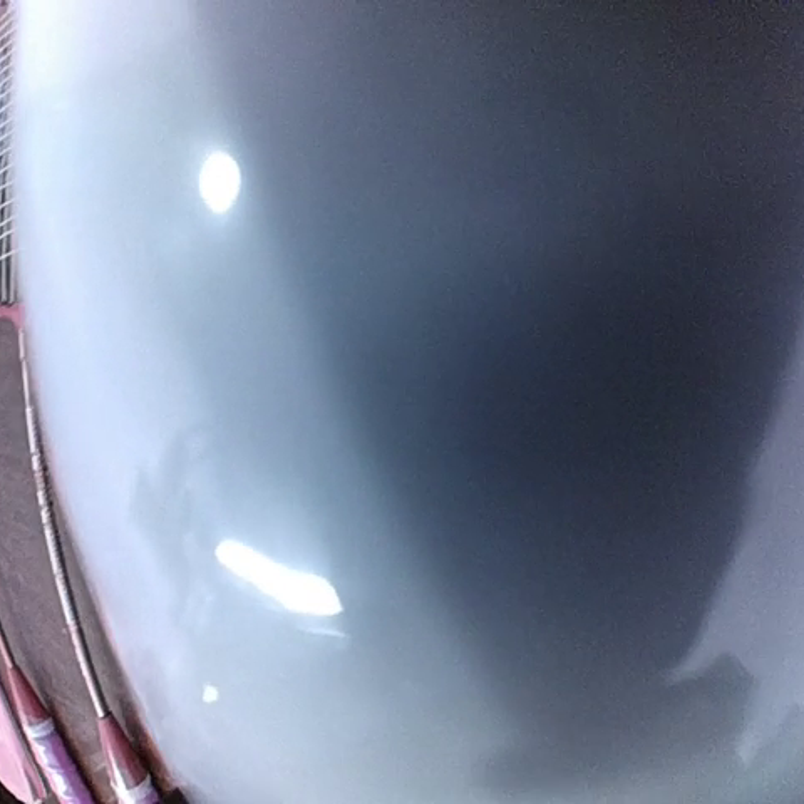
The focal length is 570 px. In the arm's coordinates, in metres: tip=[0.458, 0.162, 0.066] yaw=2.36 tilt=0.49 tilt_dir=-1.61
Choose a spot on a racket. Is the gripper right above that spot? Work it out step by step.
Racket: pixel (0, 293)
Where the gripper would land: (555, 590)
Error right in the picture: about -0.261 m
Error up in the picture: about 0.104 m
Picture right, in the arm's axes = (cos(yaw), sin(yaw)) = (cos(2.36), sin(2.36)) = (-0.710, 0.704)
Picture up, in the arm's axes = (-sin(yaw), cos(yaw)) = (-0.704, -0.710)
Move = error right * picture right + error up * picture up = -0.261 * (-0.710, 0.704) + 0.104 * (-0.704, -0.710) = (0.112, -0.258) m
New position = tip + move = (0.458, 0.162) + (0.112, -0.258) = (0.570, -0.096) m
Length of the move = sqrt(0.112^2 + (-0.258)^2) = 0.281 m
Lined up (within 0.02 m)? 0.281 >= 0.02, so no
